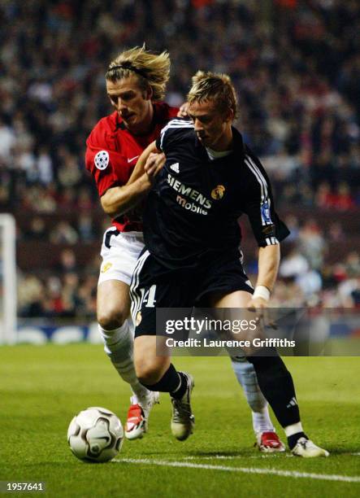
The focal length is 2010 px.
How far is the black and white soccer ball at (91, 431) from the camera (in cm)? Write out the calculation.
Edge pixels: (66, 435), (123, 435)
Physical size ≈ 29.4 cm
Apparent size = 123 - 66 = 57 px
Distance from the camera = focal length · physical size / apparent size = 2010 · 29.4 / 57 = 1036.7 cm
